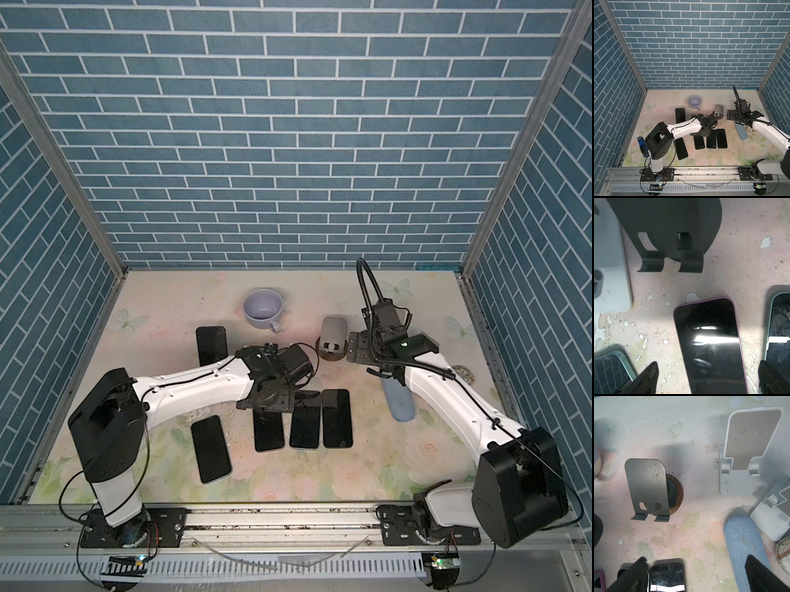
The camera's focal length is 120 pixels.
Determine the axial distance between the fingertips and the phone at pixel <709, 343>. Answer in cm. 5 centimeters
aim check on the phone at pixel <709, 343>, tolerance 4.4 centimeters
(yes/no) Yes
